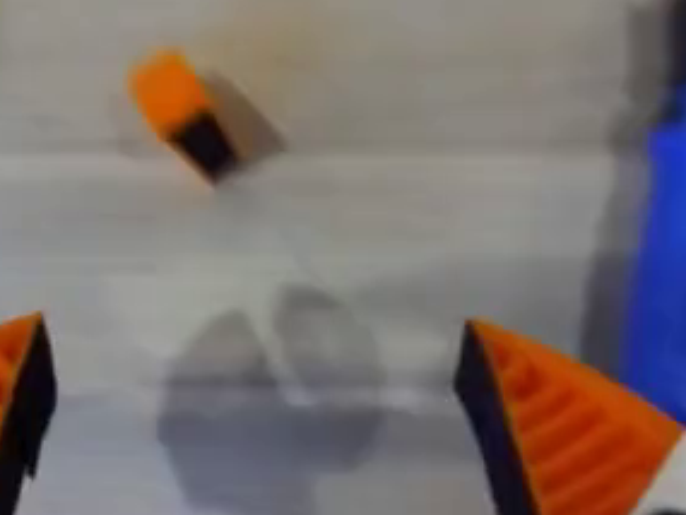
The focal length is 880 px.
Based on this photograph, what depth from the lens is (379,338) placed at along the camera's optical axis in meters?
0.34

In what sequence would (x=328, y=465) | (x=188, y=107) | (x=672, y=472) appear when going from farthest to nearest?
(x=328, y=465) → (x=188, y=107) → (x=672, y=472)

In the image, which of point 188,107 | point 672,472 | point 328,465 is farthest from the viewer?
point 328,465

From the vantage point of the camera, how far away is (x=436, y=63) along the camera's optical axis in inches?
13.65

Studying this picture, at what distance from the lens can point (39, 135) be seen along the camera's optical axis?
0.34 meters

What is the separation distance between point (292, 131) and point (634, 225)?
0.13m

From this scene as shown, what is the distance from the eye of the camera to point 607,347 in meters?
0.34

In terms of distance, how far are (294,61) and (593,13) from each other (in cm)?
11.4

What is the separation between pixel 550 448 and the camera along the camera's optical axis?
5.58 inches

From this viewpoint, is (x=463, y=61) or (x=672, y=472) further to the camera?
(x=463, y=61)

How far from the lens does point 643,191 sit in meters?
0.34

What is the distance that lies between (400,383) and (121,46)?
17.3 cm

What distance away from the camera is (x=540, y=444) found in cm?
14.3

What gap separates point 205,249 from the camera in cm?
34.2

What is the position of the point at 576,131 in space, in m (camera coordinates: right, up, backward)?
(0.087, 0.047, -0.345)

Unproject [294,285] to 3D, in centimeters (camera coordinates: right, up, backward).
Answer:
(-1.9, -1.1, -34.1)

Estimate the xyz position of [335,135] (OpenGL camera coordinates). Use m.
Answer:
(-0.003, 0.047, -0.345)

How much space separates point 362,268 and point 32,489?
0.515ft

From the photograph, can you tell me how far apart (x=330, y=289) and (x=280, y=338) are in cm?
2.7

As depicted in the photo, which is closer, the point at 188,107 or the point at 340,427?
the point at 188,107

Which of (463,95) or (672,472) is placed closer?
(672,472)

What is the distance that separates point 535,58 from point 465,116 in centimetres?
3.4

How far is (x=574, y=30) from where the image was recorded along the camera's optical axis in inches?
13.67
